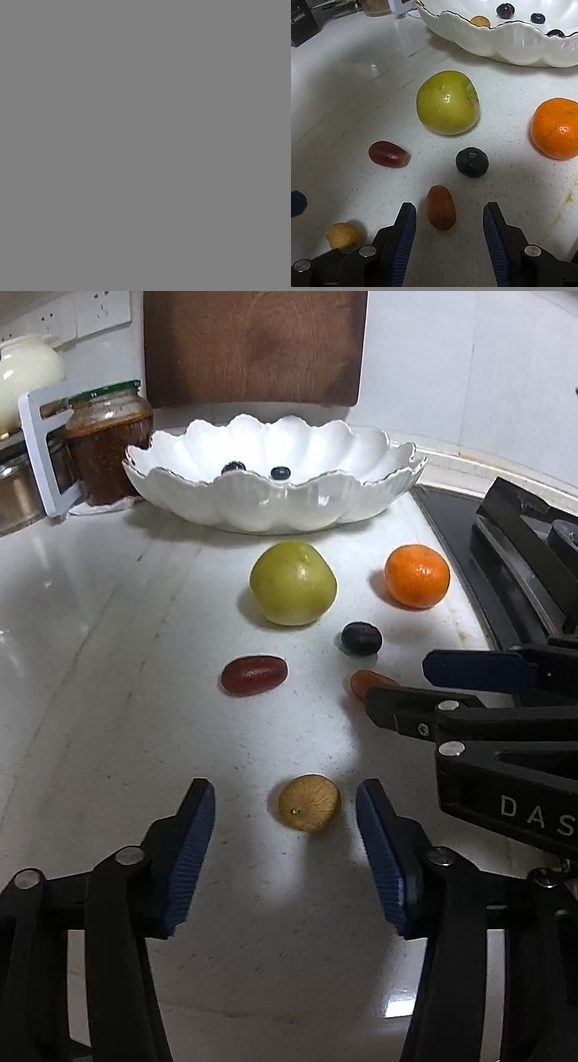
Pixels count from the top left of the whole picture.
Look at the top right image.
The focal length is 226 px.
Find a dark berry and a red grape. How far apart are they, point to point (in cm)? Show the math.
Dark berry: at (472, 161), depth ≈ 14.8 cm
Red grape: at (389, 153), depth ≈ 16.1 cm
Difference across the image ≈ 5.8 cm
Depth difference = 16.1 - 14.8 = 1.3 cm
Distance = sqrt(difference across the image^2 + depth difference^2) = sqrt(5.8^2 + 1.3^2) = 5.9 cm
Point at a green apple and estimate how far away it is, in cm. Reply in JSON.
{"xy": [447, 102], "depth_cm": 14.9}
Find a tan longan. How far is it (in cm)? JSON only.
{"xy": [344, 236], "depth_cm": 11.9}
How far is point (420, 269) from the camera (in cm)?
12.0
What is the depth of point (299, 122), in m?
0.229
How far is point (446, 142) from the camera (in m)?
0.177
